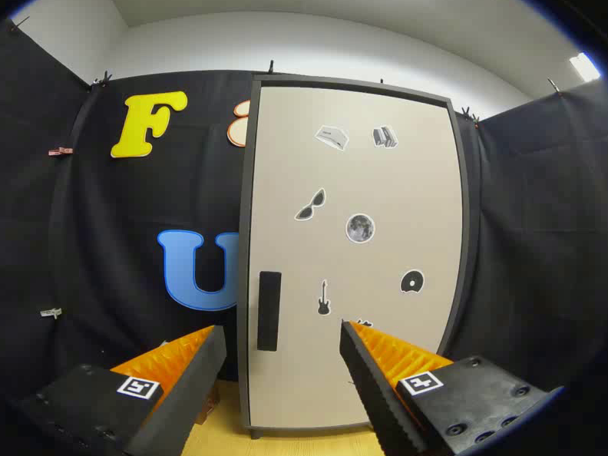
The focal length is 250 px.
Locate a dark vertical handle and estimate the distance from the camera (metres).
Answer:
(269, 310), 0.374 metres

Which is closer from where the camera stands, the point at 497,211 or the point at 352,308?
the point at 352,308

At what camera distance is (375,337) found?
133 millimetres

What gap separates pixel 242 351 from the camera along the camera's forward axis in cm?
37.2

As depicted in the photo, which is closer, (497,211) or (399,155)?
(399,155)

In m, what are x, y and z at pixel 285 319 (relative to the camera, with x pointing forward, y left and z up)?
(0.377, 0.027, -0.168)

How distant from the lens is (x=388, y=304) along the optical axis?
38.4cm

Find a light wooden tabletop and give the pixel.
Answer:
[275, 455]

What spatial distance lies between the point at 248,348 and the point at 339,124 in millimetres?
457

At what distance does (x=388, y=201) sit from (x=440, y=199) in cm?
10.4

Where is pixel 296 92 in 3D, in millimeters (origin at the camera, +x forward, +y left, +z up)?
(381, 8, 271)

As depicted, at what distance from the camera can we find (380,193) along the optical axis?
1.270 feet

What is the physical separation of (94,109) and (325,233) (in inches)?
51.03

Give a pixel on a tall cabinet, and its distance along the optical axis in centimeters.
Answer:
(356, 256), 38.4 centimeters

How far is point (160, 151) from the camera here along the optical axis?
81.0 cm

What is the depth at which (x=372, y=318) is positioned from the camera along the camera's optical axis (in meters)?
0.381

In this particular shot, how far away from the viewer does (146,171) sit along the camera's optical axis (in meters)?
0.800

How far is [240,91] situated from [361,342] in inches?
41.54

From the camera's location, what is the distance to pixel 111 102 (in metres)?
0.784
